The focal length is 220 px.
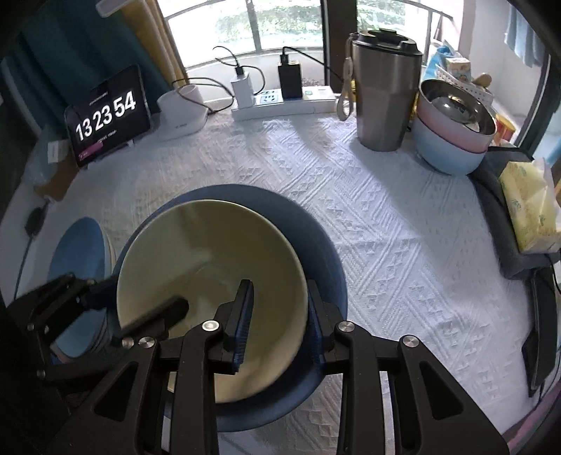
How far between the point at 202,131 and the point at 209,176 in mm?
133

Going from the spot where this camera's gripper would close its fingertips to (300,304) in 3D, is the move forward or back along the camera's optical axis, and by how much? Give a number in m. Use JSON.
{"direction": "back", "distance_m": 0.026}

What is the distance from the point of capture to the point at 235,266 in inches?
5.95

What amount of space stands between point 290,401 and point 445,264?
20.0 cm

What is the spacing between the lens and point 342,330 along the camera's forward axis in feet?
0.24

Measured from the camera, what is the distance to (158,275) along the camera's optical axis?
0.14 metres

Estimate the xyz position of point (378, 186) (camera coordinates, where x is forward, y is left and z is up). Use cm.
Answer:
(23.9, -12.3, 5.1)

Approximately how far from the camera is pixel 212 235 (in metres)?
0.14

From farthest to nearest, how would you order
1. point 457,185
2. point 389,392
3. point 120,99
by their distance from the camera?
point 120,99 > point 457,185 > point 389,392

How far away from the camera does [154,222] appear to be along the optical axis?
0.404 feet

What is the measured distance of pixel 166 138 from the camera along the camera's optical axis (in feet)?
1.16

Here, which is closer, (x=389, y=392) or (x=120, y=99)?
(x=389, y=392)

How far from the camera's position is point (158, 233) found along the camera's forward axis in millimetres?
129

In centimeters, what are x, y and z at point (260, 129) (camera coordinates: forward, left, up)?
(32.8, 2.8, 16.3)

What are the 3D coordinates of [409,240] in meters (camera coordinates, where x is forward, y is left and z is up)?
(0.197, -0.139, -0.013)

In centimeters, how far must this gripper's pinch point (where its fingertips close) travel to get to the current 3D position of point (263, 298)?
1.8

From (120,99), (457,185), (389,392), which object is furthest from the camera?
(120,99)

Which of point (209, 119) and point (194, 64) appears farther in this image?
point (194, 64)

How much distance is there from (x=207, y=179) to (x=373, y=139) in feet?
0.78

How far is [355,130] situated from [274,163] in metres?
0.15

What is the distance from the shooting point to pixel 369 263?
0.19m

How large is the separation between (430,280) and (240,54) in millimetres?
2044

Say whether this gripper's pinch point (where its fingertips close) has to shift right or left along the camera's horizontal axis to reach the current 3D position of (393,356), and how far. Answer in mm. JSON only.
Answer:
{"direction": "right", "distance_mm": 42}

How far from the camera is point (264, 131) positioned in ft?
1.06

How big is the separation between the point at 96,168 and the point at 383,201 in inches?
22.80

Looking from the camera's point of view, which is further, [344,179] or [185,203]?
[344,179]

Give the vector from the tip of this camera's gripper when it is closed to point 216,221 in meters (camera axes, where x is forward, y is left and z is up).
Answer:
(0.007, 0.041, 0.041)
